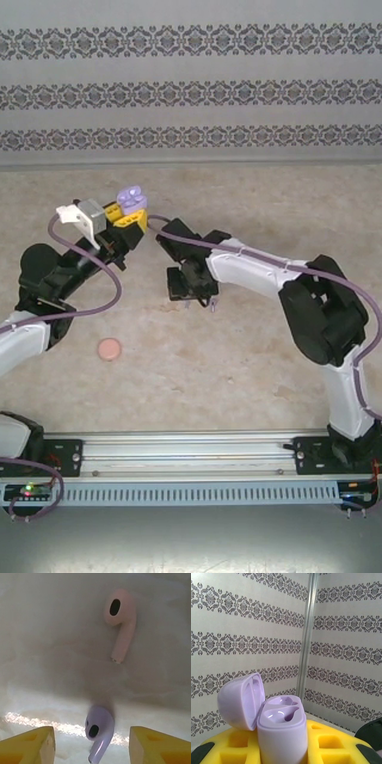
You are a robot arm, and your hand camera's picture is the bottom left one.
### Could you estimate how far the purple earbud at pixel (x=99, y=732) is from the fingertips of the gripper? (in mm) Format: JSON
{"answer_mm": 8}

